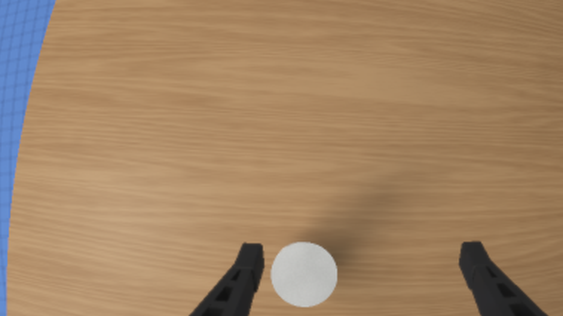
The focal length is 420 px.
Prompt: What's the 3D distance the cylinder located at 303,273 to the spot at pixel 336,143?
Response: about 11.0 centimetres

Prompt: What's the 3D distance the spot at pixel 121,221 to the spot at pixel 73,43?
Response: about 14.7 centimetres

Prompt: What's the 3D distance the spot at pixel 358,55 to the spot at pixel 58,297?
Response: about 28.2 centimetres

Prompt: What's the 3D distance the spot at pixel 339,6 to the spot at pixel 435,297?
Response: about 22.6 centimetres

